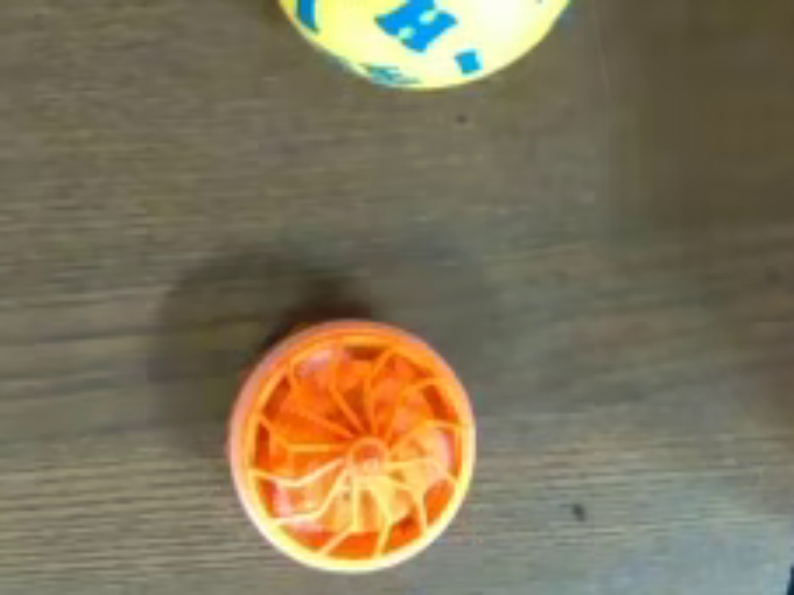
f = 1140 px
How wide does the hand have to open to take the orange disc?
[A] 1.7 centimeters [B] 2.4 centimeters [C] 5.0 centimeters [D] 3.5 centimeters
[C]
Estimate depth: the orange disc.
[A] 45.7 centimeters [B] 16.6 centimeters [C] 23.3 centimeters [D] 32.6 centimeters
[C]
